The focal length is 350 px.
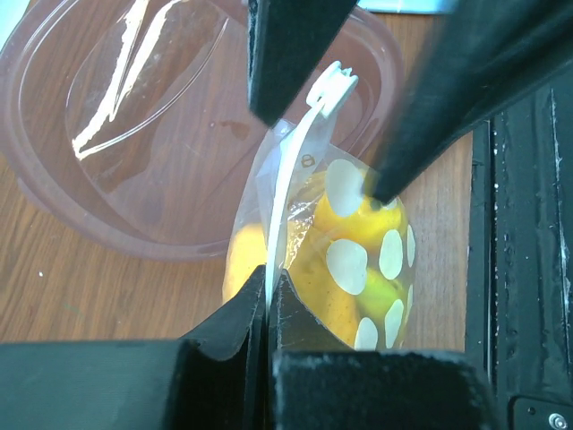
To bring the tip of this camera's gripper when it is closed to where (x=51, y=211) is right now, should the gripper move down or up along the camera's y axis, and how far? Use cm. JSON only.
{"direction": "up", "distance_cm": 3.0}

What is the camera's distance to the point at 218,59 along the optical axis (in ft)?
1.596

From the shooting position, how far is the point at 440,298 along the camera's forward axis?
35.9 cm

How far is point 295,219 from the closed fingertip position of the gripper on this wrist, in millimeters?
30

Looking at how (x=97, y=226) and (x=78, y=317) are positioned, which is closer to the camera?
(x=97, y=226)

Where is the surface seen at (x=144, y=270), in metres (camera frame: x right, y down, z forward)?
(-0.175, 0.062, 0.411)

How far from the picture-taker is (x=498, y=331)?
343 mm

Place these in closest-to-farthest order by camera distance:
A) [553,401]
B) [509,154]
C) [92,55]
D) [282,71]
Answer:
1. [282,71]
2. [553,401]
3. [509,154]
4. [92,55]

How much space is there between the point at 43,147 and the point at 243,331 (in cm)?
41.1

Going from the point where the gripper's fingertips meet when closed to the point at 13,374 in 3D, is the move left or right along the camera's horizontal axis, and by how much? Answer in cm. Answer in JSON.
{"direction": "left", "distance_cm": 1.7}

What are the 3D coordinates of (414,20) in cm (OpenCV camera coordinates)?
(16.5, -26.6, 46.4)

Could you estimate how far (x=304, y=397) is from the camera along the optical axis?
0.032 meters

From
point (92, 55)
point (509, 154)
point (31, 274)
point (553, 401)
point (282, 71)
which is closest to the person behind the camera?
point (282, 71)

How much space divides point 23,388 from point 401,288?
0.201m

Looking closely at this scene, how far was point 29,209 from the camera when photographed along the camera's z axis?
45.8cm

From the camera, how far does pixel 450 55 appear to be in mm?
68

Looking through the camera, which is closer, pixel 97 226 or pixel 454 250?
pixel 97 226

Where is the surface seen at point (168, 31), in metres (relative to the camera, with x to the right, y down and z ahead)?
(-0.184, -0.277, 0.515)

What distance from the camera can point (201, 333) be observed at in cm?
8.2

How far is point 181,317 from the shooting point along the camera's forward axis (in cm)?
38.8

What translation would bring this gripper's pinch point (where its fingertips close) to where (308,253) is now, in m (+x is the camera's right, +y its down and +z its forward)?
(0.016, -0.007, 0.017)

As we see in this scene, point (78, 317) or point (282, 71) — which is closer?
point (282, 71)

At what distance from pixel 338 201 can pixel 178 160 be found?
31.9 cm

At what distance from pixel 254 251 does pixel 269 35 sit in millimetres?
97

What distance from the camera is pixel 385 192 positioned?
0.092 meters

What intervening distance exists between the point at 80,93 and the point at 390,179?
1.838 feet

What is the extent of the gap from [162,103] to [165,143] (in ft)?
0.211
